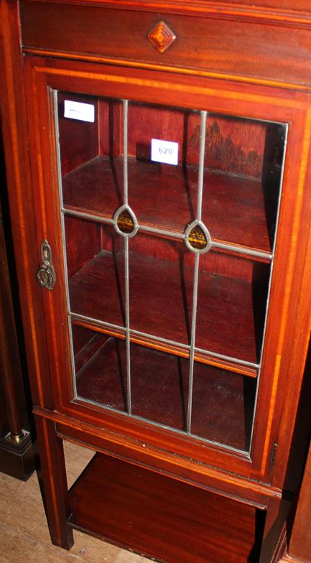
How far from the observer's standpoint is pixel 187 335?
3.45ft

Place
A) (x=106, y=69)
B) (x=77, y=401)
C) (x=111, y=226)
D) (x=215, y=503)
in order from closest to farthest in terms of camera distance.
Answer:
(x=106, y=69)
(x=111, y=226)
(x=77, y=401)
(x=215, y=503)

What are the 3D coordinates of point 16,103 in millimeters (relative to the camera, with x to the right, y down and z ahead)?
(-223, -287, 918)

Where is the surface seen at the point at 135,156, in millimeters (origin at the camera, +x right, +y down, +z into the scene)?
(-33, -202, 925)

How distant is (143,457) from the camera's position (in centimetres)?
116

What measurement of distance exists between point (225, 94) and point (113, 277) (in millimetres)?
500

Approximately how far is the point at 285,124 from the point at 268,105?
3 centimetres

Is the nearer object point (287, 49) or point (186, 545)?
point (287, 49)

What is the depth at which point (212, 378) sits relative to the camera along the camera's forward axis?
3.95 feet

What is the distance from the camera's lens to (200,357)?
103 centimetres

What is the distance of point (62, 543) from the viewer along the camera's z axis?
1.46 meters

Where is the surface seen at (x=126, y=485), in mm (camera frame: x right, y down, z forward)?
(-77, 535, 1526)

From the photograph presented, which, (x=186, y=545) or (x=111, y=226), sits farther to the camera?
(x=186, y=545)

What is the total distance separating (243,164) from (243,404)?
481 mm

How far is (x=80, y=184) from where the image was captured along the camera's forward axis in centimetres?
101

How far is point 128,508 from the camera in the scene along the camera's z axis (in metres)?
1.46

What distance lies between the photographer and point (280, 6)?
696mm

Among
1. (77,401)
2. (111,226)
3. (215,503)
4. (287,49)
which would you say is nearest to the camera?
(287,49)

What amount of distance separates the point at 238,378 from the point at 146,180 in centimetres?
49

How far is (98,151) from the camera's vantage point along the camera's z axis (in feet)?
3.20

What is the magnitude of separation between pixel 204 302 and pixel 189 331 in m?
0.06

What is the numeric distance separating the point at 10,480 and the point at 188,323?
2.95 feet
